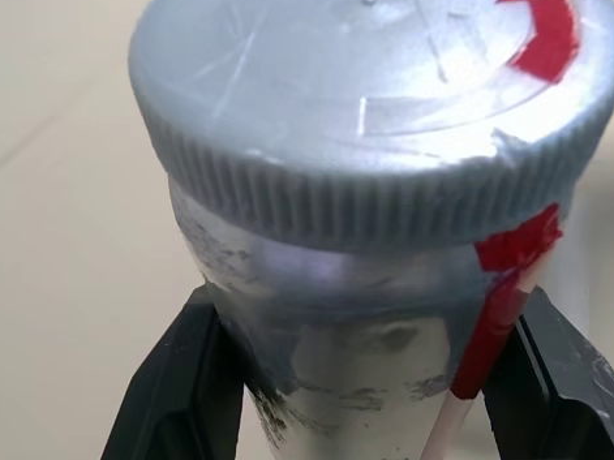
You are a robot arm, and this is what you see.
Between the spot at (419, 413) and the spot at (600, 223), the one more in the foreground is the spot at (419, 413).
Depth comparison of the spot at (307, 246) and the spot at (202, 309): the farther is the spot at (202, 309).
The distance separating the spot at (600, 223) and the spot at (571, 415) is roughly 226 millimetres.
In the comparison between the spot at (252, 48) and the spot at (523, 329), the closer to the camera is the spot at (252, 48).
The real-world distance between the spot at (202, 309) and the spot at (523, 329) is approximately 63 millimetres.
The distance from the spot at (252, 48) to the spot at (419, 413) is 71 millimetres.
